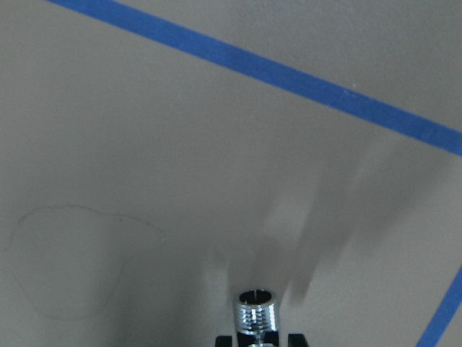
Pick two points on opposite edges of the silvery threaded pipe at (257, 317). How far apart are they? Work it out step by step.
Physical size ~ 1.9 cm
Opposite edges: (234, 319), (277, 317)
Size in the image = sqrt((277 - 234)**2 + (319 - 317)**2) = 43 px
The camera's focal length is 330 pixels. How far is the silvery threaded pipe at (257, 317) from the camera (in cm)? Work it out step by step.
Depth = focal length * physical size / size in the image = 330 * 1.9 / 43 = 14.6 cm
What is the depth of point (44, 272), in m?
0.180
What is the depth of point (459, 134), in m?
0.156
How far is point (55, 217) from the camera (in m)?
0.173
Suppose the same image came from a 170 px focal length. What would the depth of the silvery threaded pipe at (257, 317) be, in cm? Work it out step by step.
Depth = focal length * physical size / size in the image = 170 * 1.9 / 43 = 7.5 cm
